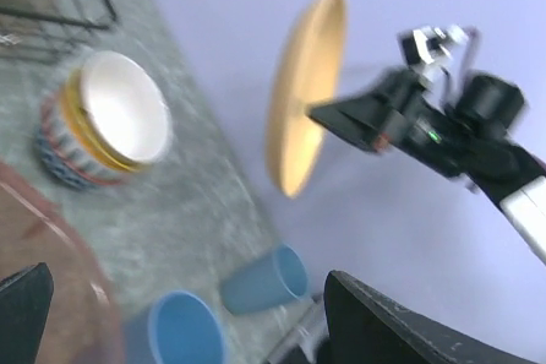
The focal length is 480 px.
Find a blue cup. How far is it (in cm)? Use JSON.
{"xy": [272, 281], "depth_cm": 60.0}
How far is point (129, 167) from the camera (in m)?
0.487
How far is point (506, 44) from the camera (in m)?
0.677
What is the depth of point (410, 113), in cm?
52.8
